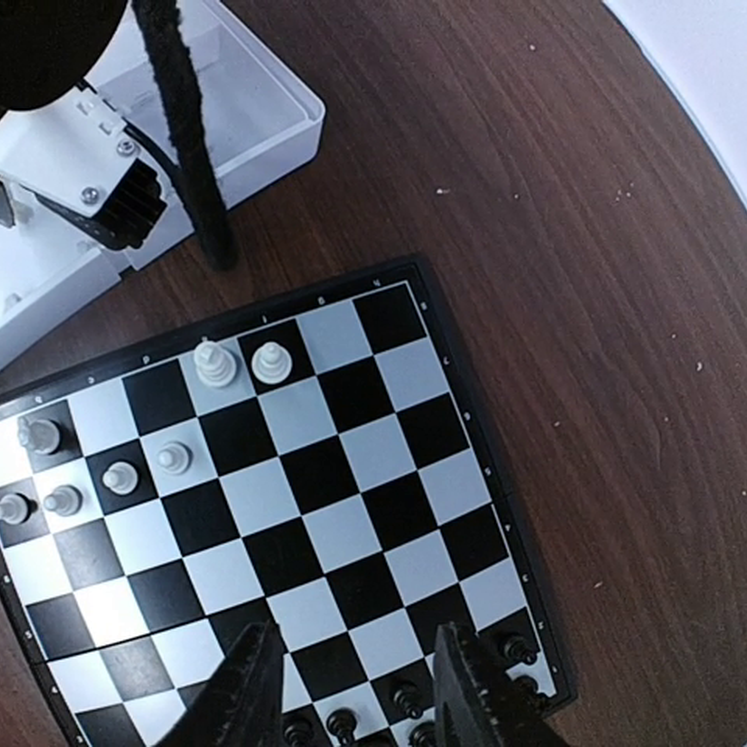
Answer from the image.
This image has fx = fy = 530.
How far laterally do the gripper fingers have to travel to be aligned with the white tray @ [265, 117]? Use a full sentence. In the left-right direction, the white tray @ [265, 117] is displaced from the claw by 5.6 cm left.
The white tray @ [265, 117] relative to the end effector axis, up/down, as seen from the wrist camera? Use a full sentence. The up/down offset of the white tray @ [265, 117] from the tool axis, in the gripper's frame, is 11.0 cm up.
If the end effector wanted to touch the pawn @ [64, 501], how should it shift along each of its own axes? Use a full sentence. In the end effector's own frame, reaching the pawn @ [64, 501] takes a move of 14.2 cm left, 6.4 cm down and 12.0 cm forward.
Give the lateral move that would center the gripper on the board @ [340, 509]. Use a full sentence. With respect to the gripper tips, the lateral displacement of the board @ [340, 509] is 0.7 cm left.
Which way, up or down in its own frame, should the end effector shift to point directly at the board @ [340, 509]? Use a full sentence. For pointing at the board @ [340, 509], the required vertical shift in the gripper frame is down.
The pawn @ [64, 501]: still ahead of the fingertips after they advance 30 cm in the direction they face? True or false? False
